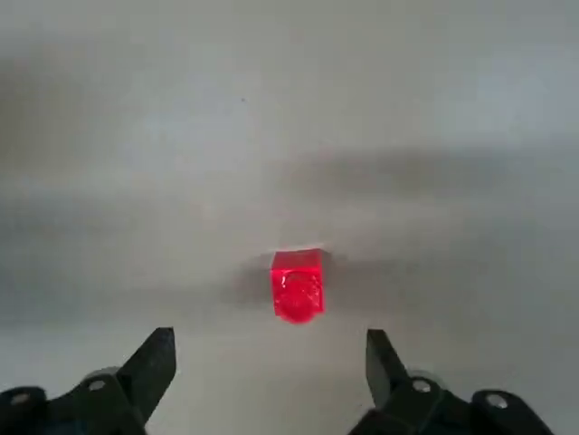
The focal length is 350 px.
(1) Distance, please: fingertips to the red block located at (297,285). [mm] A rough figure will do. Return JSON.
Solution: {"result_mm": 59}
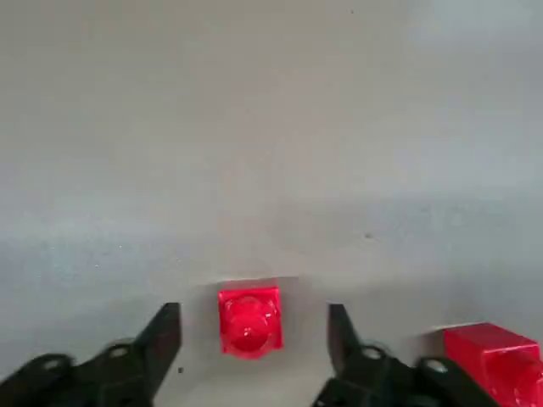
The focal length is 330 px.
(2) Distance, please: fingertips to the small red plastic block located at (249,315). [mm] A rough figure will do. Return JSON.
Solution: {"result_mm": 5}
